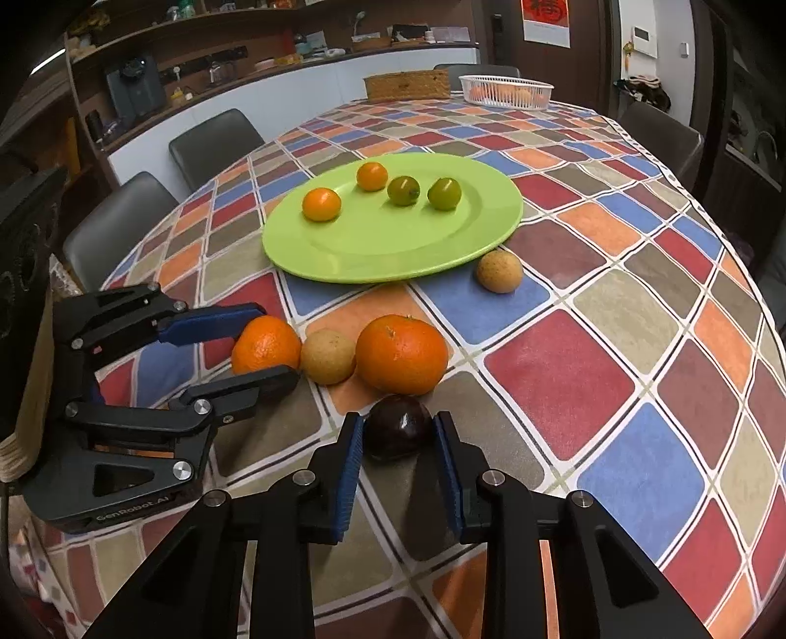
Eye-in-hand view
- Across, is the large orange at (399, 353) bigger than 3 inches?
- nope
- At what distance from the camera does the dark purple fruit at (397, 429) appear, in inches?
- The camera is 4.4 inches from the dark purple fruit at (397, 429).
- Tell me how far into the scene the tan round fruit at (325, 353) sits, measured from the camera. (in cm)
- Around 14.0 centimetres.
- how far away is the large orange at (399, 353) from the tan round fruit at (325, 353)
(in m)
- Close to 0.040 metres.
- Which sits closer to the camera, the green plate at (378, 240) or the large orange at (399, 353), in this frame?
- The large orange is nearer.
